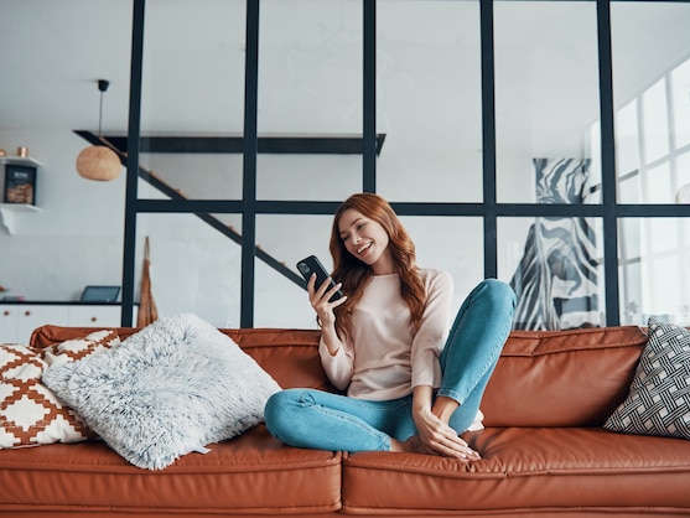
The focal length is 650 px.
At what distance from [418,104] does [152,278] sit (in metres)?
1.37

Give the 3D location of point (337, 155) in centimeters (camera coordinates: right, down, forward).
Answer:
(-3, -45, 280)

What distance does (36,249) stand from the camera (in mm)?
5959

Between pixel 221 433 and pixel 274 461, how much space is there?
233 millimetres

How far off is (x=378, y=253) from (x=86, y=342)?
935mm

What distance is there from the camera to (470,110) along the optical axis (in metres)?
2.82

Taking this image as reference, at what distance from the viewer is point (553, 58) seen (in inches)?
113

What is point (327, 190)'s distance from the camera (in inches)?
109

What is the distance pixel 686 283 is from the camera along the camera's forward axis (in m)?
2.81

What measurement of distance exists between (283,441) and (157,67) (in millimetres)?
1883

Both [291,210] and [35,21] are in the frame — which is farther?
[35,21]

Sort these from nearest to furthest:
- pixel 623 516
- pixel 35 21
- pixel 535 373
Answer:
1. pixel 623 516
2. pixel 535 373
3. pixel 35 21

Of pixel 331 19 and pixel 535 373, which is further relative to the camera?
pixel 331 19

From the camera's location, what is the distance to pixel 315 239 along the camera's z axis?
9.06 feet

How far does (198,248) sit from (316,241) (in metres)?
0.51

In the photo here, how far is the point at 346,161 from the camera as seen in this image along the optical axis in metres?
2.80

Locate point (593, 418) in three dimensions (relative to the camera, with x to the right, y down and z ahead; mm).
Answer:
(766, 490, 2014)

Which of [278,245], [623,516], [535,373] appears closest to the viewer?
[623,516]

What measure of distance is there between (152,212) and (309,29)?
106cm

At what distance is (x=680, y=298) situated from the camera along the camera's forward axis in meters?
2.80

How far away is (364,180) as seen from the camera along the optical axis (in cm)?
276

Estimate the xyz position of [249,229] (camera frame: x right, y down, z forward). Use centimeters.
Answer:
(-41, -12, 274)
